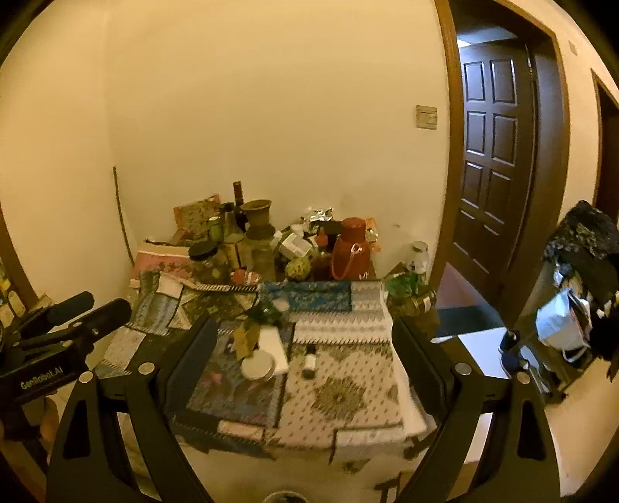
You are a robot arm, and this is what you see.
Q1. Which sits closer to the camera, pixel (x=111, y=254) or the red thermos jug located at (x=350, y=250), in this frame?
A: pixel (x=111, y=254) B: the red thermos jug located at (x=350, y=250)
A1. B

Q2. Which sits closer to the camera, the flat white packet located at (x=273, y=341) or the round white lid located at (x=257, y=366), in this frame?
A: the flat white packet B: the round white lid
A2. B

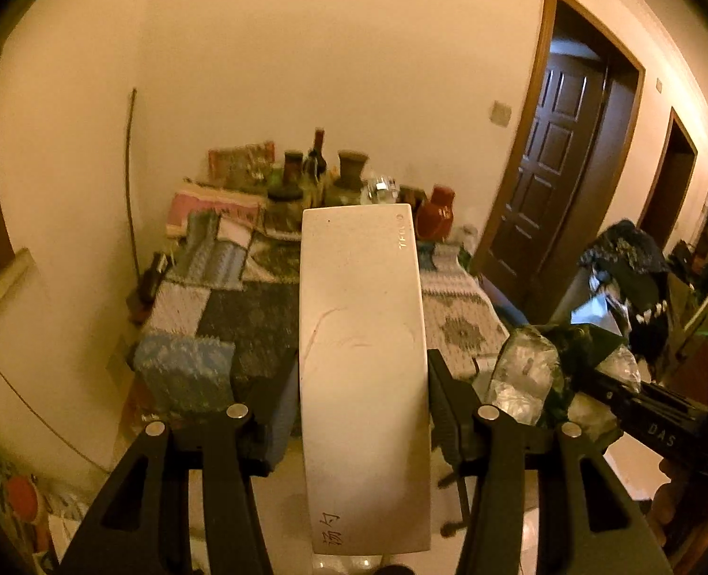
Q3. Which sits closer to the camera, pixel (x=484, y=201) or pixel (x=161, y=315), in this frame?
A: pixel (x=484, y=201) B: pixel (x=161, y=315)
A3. B

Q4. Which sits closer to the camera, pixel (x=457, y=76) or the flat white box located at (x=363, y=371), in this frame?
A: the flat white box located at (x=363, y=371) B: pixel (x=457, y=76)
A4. A

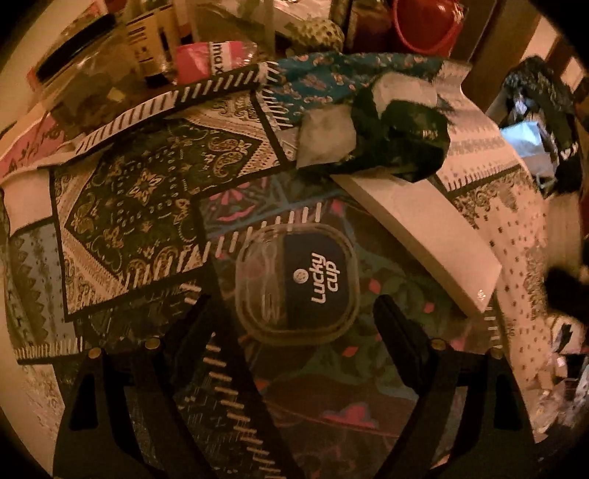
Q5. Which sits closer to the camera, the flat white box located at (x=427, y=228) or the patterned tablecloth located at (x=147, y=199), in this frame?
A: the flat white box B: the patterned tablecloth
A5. A

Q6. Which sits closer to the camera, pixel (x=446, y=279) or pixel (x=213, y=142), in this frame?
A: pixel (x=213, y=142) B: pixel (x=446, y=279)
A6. B

